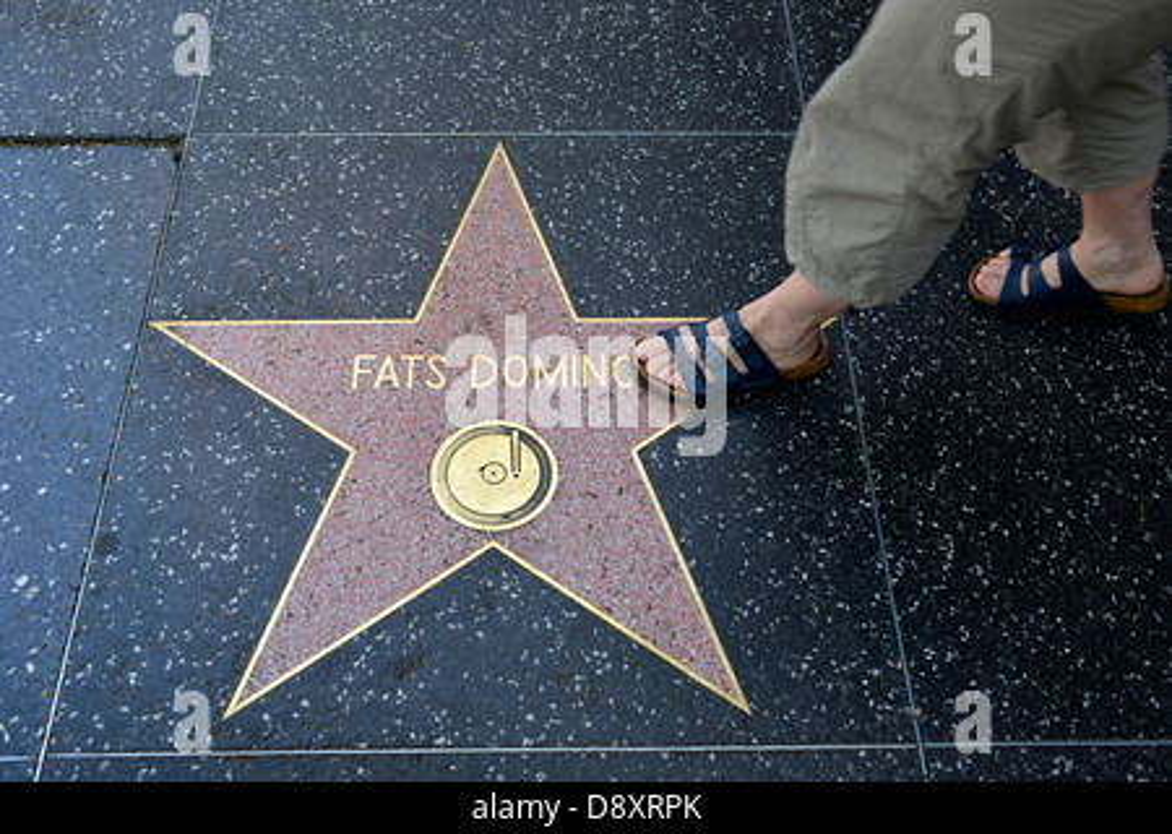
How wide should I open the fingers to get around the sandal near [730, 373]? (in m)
Approximately 0.10 m.
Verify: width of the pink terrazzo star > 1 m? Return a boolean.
false
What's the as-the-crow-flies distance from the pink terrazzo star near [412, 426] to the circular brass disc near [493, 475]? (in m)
About 0.12 m.
